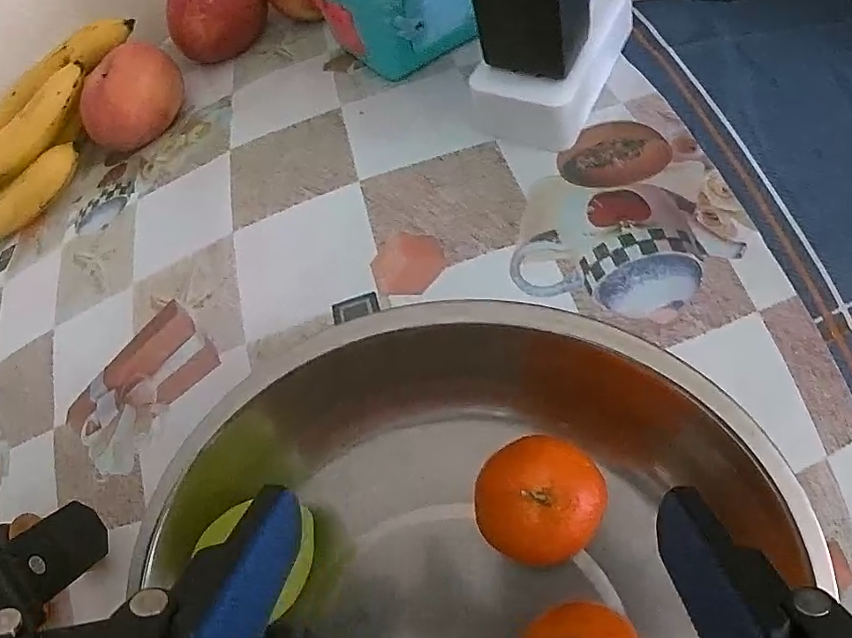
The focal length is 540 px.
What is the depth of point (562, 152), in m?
0.23
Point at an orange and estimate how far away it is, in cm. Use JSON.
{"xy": [539, 497], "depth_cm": 14.8}
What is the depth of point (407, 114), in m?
0.26
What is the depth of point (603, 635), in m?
0.13
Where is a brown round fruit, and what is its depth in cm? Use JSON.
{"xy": [214, 11], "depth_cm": 27.2}
